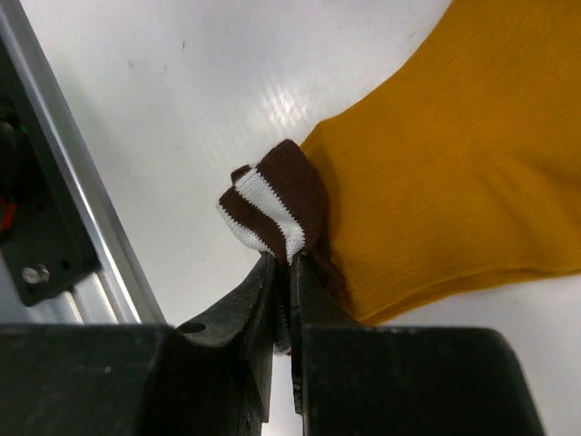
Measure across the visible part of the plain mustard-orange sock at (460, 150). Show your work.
True size ~ 10.0 cm
Endpoints: (431, 34), (494, 284)
Size in pixels = sqrt((494 - 431)**2 + (284 - 34)**2) = 258 px
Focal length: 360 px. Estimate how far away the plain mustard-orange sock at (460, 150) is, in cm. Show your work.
Distance from the camera = focal length * true size / size in pixels = 360 * 10.0 / 258 = 14.0 cm
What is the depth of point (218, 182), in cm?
18.2
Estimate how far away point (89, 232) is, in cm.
21.3
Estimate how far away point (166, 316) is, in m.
0.200
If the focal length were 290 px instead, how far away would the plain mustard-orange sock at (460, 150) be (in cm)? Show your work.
Distance from the camera = focal length * true size / size in pixels = 290 * 10.0 / 258 = 11.2 cm
